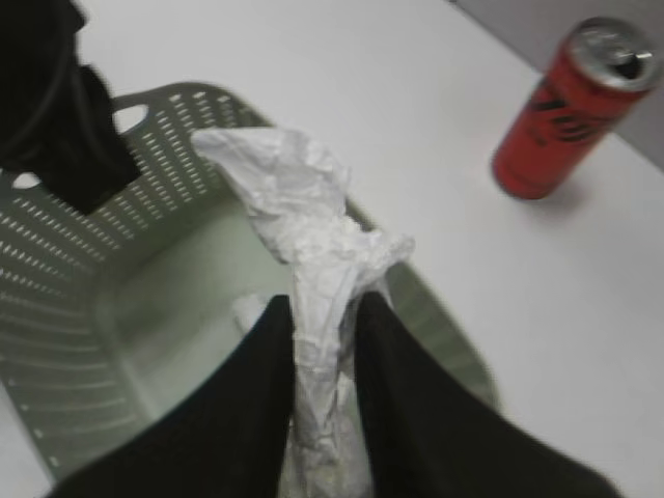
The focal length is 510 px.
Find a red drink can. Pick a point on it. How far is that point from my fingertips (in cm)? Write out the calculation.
Where the fingertips would meet: pixel (329, 336), depth ~ 12.1 cm
Red drink can: pixel (565, 108), depth ~ 31.9 cm
Forward = object depth - fingertip depth = 31.9 - 12.1 = 19.8 cm
Right of the fingertips ~ 14.5 cm
Down from the fingertips ~ -10.1 cm
Straight-line distance = sqrt(forward**2 + right**2 + down**2) = sqrt(19.8**2 + 14.5**2 + (-10.1)**2) = 26.5 cm
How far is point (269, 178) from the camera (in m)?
0.129
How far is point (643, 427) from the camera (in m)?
0.338
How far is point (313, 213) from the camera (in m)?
0.129
